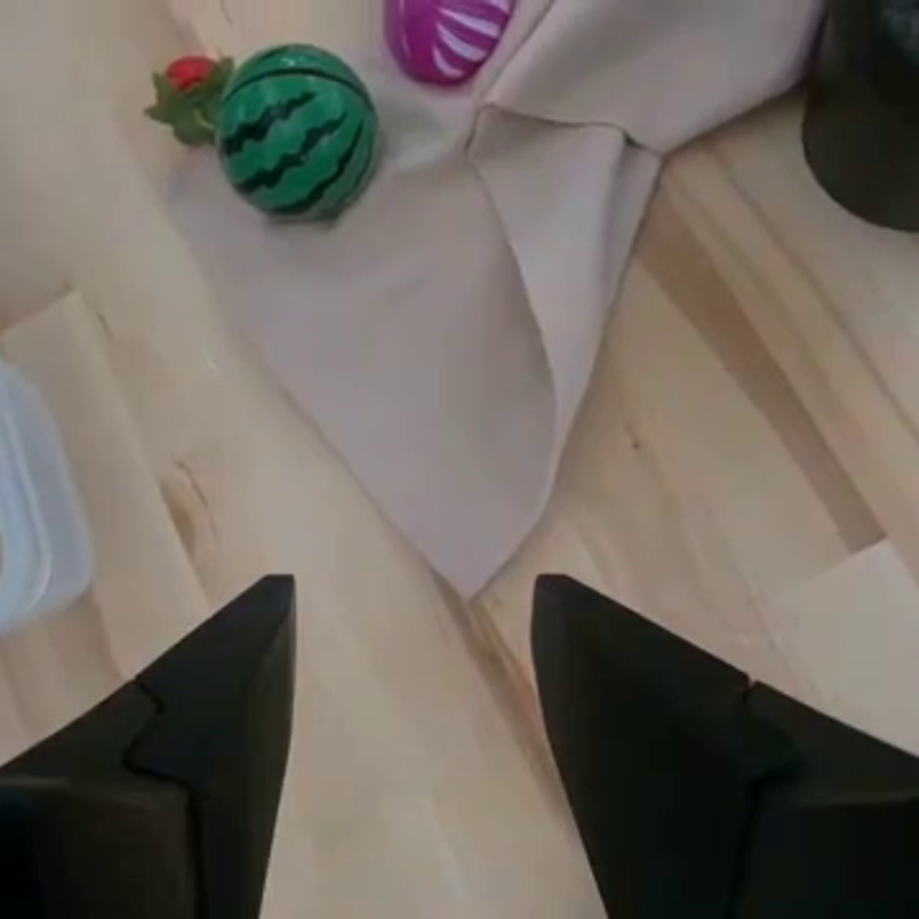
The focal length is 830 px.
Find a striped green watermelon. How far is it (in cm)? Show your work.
Position in the image: (294, 111)
Endpoints: (218, 132), (376, 132)
Span in the image = 376 − 218 = 158 px
Real span ≈ 5.8 cm
Distance = focal length × real span ÷ span in the image = 830 × 5.8 ÷ 158 = 30.5 cm
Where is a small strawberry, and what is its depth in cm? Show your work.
Position in the image: (192, 80)
Endpoints: (175, 133), (198, 57)
Span in the image = √((198 − 175)² + (133 − 57)²) = 79 px
Real span ≈ 3.1 cm
Distance = focal length × real span ÷ span in the image = 830 × 3.1 ÷ 79 = 32.6 cm
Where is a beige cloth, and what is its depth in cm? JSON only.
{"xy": [419, 310], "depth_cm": 32.8}
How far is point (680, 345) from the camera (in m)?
0.313
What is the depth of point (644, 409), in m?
0.311
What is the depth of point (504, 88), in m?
0.310
